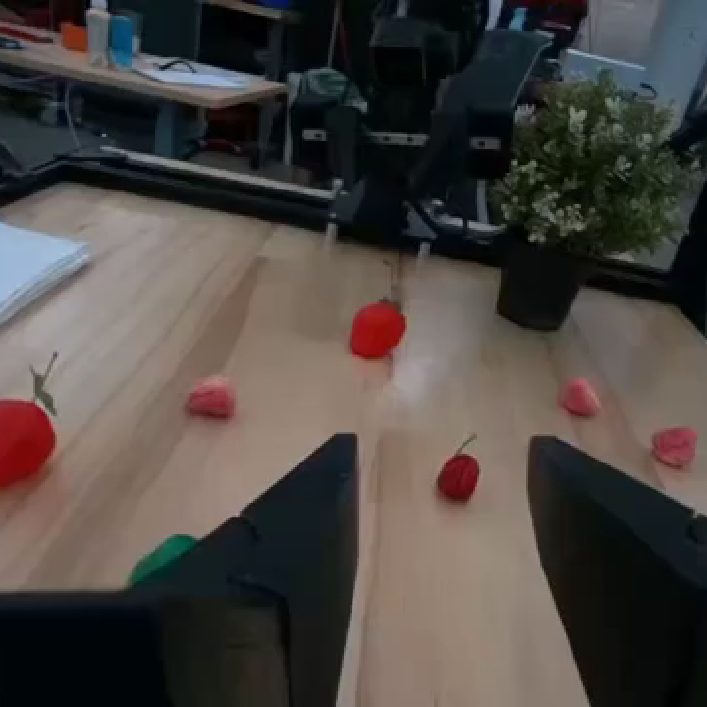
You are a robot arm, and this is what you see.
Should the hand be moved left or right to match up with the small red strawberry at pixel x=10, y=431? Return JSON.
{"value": "left"}
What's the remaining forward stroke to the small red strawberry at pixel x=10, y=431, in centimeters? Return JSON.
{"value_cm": 17}
